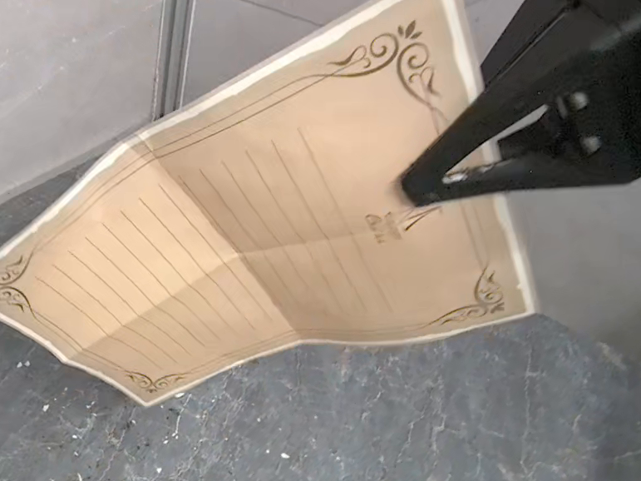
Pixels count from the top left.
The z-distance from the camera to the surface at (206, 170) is 25.6 cm.
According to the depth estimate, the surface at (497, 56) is 25.2 cm from the camera.
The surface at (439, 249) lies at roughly 29.3 cm from the camera.
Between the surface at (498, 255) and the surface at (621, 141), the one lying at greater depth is the surface at (498, 255).
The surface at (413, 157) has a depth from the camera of 26.0 cm.
